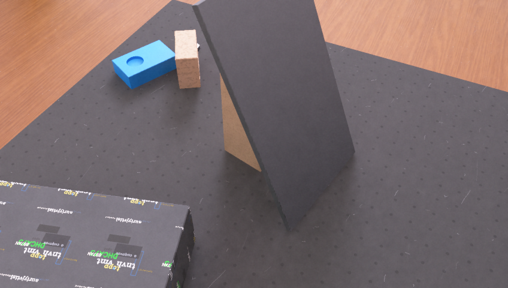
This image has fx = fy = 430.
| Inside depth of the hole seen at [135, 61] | 0.4 cm |
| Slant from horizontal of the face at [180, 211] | 0 deg |
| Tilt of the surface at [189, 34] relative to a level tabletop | 0 deg |
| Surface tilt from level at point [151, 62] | 0 deg |
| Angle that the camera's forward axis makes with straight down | 41 deg |
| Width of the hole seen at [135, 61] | 2.2 cm |
